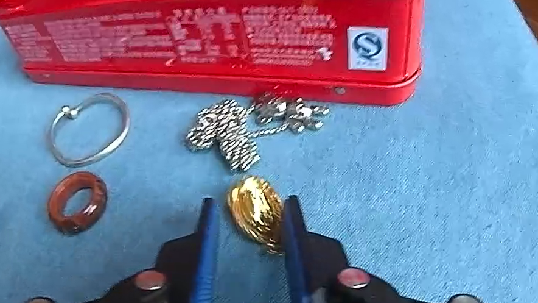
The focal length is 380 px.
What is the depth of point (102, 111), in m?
0.190
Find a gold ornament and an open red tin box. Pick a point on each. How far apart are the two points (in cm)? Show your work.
Gold ornament: pixel (255, 212), depth: about 12.6 cm
Open red tin box: pixel (219, 38), depth: about 15.3 cm
Offset in the image plane: about 6.6 cm
Depth offset = 15.3 - 12.6 = 2.7 cm
Straight-line distance = sqrt(offset in the image plane^2 + depth offset^2) = sqrt(6.6^2 + 2.7^2) = 7.1 cm
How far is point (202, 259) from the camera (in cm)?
8.7
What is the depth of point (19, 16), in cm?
18.0
